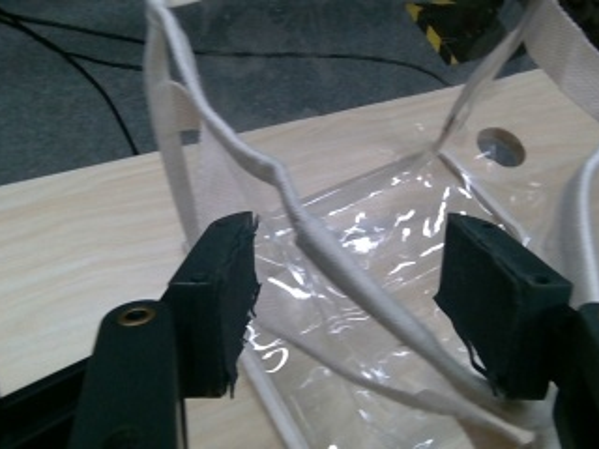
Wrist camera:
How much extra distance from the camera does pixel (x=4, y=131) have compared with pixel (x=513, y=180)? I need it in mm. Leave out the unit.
726

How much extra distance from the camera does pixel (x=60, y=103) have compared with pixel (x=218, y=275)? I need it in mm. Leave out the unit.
1091

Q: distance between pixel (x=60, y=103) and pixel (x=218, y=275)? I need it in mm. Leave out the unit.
1322

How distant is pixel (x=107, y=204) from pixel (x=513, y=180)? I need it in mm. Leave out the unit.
353

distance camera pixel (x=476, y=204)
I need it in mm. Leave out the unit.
353

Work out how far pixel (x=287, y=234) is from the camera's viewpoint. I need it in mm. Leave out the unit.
309

